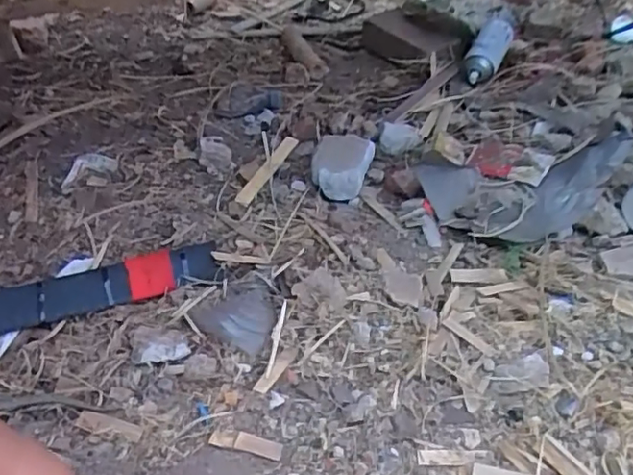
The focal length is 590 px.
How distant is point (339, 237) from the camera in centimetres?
76.5

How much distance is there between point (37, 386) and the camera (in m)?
0.597

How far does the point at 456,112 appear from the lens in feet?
3.270

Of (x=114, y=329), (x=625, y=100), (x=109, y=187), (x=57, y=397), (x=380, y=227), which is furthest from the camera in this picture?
(x=625, y=100)

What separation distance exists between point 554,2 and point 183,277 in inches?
43.01

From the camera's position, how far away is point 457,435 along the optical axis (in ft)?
1.805

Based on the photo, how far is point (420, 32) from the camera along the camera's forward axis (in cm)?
104.7

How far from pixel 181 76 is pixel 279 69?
0.187 metres

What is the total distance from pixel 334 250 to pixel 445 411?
261mm

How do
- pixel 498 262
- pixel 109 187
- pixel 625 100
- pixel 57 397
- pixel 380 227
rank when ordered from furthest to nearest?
pixel 625 100
pixel 109 187
pixel 380 227
pixel 498 262
pixel 57 397

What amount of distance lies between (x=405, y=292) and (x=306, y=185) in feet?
0.862

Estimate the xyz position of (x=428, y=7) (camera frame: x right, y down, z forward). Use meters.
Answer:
(0.207, -0.424, 1.081)

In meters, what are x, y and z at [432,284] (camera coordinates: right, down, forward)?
(0.136, 0.055, 0.681)

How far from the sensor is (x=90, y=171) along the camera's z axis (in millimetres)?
899

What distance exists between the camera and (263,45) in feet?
3.998

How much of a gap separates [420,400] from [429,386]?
1.8 centimetres

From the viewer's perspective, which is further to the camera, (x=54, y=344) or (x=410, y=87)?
(x=410, y=87)

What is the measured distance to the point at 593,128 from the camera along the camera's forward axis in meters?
0.912

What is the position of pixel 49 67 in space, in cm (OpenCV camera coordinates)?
(-51.8, -32.9, 114.6)

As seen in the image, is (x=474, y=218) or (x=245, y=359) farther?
(x=474, y=218)

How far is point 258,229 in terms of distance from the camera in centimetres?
78.7

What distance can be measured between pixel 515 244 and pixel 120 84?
0.764 meters

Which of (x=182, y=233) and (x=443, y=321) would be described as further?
(x=182, y=233)
